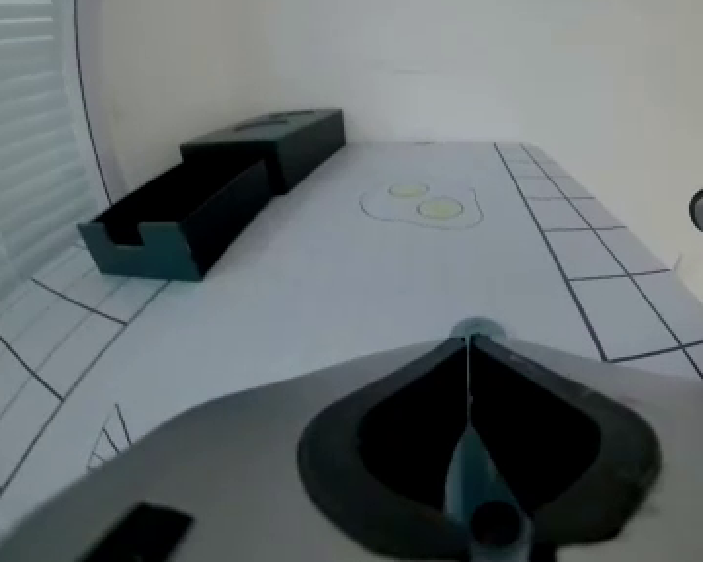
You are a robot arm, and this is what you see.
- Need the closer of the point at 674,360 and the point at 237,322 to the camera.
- the point at 674,360
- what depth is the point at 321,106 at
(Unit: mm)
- roughly 491 mm
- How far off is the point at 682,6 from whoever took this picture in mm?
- roughly 144 mm
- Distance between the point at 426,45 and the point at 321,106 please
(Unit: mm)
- roughly 220 mm
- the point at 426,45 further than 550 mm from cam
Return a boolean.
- false
